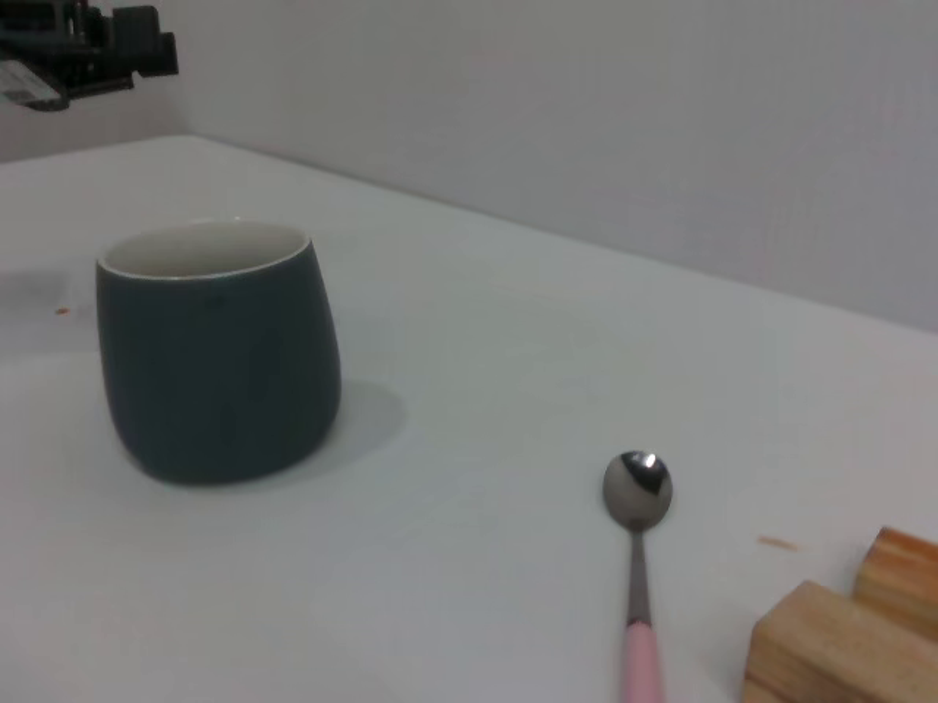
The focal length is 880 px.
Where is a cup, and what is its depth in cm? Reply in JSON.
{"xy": [222, 353], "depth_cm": 32.8}
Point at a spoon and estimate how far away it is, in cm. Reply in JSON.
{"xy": [638, 500], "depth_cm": 32.1}
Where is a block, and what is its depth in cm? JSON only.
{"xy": [836, 645], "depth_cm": 23.0}
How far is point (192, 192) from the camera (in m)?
0.753
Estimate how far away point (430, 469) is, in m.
0.362
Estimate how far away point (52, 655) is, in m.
0.271
